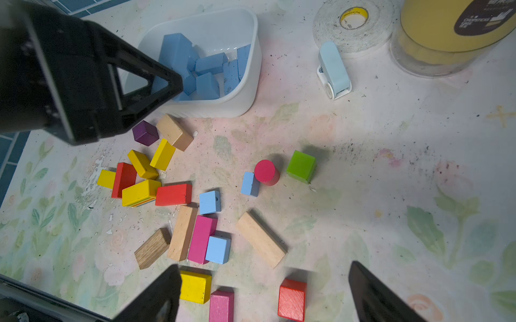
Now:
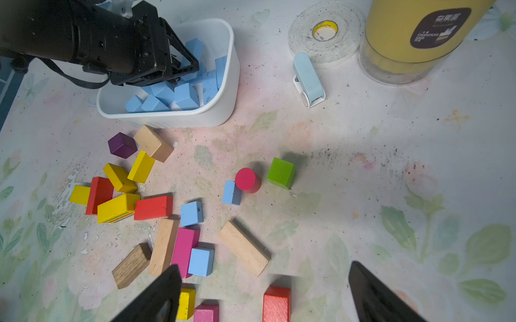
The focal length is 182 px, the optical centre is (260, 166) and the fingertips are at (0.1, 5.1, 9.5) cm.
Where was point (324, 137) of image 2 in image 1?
[348, 131]
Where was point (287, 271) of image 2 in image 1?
[304, 265]
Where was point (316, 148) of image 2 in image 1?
[339, 142]
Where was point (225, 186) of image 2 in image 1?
[244, 177]
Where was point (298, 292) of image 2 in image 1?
[314, 287]
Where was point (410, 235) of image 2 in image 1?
[438, 239]
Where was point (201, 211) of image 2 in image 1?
[219, 201]
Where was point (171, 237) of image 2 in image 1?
[189, 224]
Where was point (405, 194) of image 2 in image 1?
[434, 195]
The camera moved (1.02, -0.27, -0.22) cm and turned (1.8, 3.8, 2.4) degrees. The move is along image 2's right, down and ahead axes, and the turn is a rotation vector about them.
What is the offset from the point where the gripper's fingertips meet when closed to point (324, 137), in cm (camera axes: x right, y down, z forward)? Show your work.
In image 1: (348, 131)
Lens distortion: small
Corrected for the turn = (348, 131) rotated by (-1.8, -3.8, -2.4) degrees = (332, 135)
Shift in x = 332 - 324 = 8 px, too small to triangulate
Estimated depth ≈ 26.8 cm
Right of the camera ≈ 9.5 cm
Down from the camera ≈ -4.1 cm
Offset = (right, down, depth) - fingertips = (9.5, -4.1, 26.8) - (0.1, 5.1, 9.5) = (9.4, -9.2, 17.3) cm
Between the fingers? no
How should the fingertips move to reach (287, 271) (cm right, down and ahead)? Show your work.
In image 1: (304, 265)
Lens distortion: small
Corrected for the turn = (304, 265) rotated by (-1.8, -3.8, -2.4) degrees = (296, 269)
Shift in x = 296 - 287 = 9 px, too small to triangulate
Estimated depth ≈ 23.4 cm
Right of the camera ≈ 3.5 cm
Down from the camera ≈ 12.6 cm
Offset = (right, down, depth) - fingertips = (3.5, 12.6, 23.4) - (0.1, 5.1, 9.5) = (3.4, 7.5, 13.9) cm
Between the fingers? no
